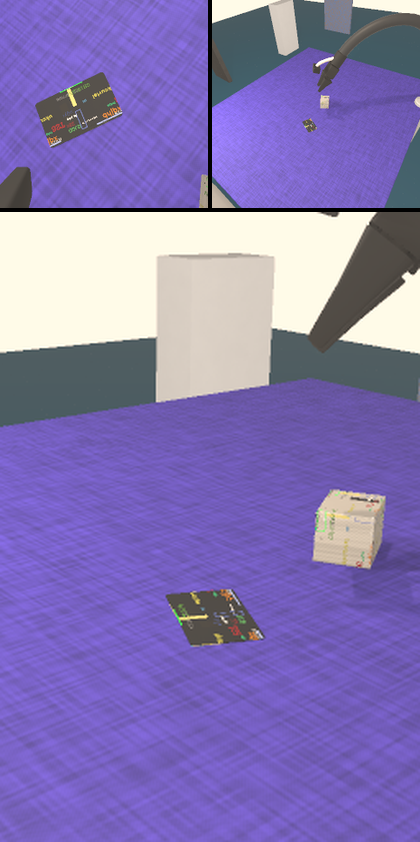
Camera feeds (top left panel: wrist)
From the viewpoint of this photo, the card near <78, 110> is 296 mm away.
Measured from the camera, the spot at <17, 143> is 301 mm away.
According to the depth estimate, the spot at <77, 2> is 323 mm from the camera.
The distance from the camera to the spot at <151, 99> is 285 mm.
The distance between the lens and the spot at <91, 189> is 279 mm.
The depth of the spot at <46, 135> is 296 mm.
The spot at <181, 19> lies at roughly 296 mm from the camera.
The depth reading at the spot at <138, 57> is 296 mm.
